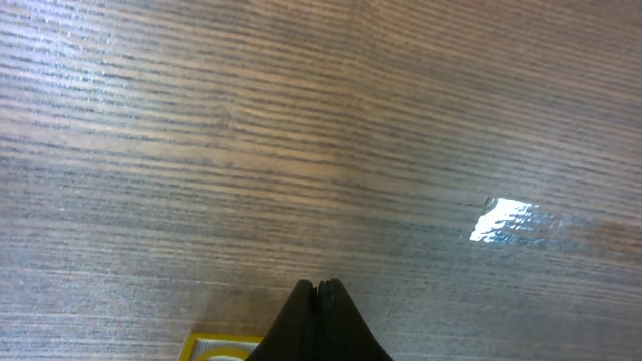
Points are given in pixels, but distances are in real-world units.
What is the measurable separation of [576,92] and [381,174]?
0.086m

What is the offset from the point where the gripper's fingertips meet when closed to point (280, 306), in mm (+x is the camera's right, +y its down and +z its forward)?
(-14, 12, 23)

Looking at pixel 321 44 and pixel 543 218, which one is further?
pixel 543 218

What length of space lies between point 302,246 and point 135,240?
5.5 centimetres

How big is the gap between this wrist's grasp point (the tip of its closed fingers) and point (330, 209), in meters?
0.032

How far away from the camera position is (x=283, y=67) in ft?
0.352

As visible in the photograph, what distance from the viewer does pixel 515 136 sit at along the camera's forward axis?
12.6cm

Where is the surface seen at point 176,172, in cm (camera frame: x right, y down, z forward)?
(-4.8, -0.3, 10.6)

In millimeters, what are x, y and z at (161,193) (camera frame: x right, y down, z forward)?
(-53, 4, 106)

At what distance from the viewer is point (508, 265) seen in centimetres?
13.3

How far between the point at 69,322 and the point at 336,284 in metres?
0.091

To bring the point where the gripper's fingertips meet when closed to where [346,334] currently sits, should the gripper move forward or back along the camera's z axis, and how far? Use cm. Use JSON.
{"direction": "back", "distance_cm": 3.3}

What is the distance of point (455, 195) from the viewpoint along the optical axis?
124mm

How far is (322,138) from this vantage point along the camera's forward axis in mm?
113

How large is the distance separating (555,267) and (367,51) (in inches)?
4.72

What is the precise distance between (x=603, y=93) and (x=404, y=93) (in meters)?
0.085

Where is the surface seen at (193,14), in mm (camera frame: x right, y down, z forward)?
(-40, -52, 100)

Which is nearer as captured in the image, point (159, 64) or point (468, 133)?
point (159, 64)

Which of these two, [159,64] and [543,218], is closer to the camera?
[159,64]

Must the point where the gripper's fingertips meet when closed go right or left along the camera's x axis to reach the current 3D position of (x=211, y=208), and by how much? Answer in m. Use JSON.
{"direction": "left", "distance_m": 0.036}

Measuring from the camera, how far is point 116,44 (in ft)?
0.321

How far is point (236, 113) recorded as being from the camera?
107mm

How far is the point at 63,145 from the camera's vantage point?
0.325 ft

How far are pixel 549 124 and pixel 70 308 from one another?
18.5 cm

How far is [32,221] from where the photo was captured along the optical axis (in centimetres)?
10.0
